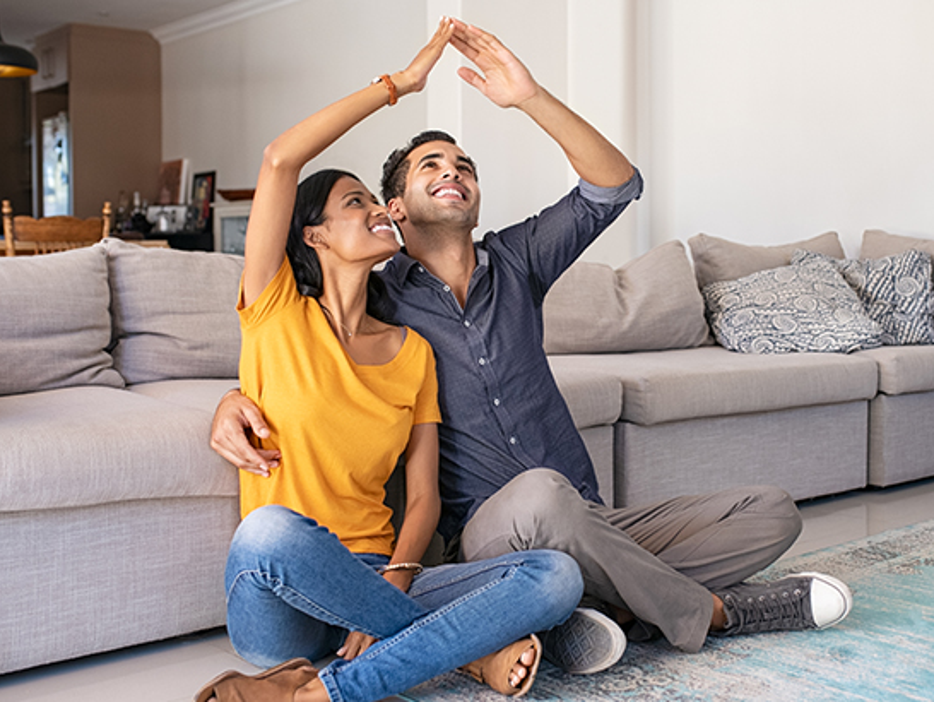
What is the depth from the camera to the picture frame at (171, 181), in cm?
890.6
